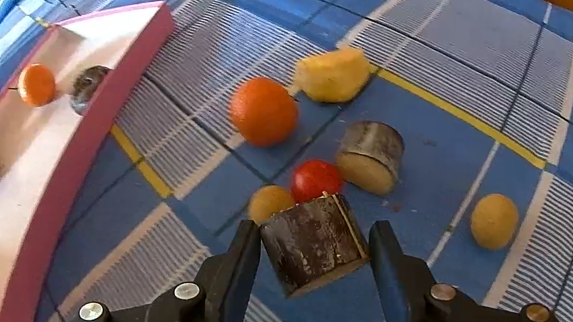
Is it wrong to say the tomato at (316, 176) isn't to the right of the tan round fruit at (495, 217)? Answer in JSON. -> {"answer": "no"}
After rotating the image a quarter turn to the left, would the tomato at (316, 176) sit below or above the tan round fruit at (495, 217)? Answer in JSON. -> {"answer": "below"}
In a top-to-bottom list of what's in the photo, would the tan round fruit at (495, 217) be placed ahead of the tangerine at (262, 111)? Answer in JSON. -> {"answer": "no"}
